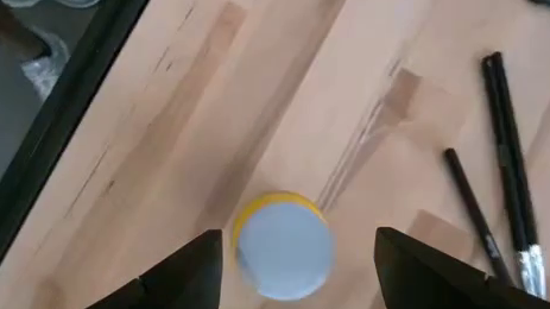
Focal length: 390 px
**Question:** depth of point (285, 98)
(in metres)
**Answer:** 0.210

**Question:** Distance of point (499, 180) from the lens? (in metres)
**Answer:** 0.208

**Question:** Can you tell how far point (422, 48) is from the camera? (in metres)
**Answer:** 0.215

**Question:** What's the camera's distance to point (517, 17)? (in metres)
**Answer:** 0.219

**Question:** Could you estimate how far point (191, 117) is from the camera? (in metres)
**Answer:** 0.208

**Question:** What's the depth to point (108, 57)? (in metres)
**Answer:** 0.211

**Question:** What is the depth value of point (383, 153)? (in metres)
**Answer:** 0.208

